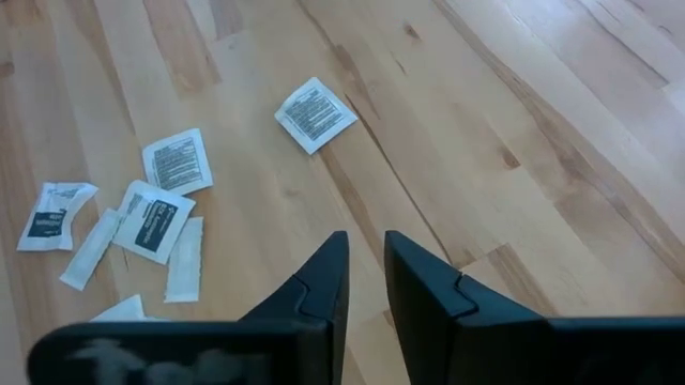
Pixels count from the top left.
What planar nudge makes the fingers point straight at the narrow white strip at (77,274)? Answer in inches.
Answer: Left 8.1 inches, down 3.6 inches
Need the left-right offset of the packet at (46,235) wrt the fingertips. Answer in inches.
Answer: Left 9.4 inches
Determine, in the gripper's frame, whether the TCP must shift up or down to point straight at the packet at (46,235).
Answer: Down
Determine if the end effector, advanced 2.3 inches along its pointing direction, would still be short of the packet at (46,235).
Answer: Yes
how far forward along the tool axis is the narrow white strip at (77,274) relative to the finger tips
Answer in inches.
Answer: 4.8 inches
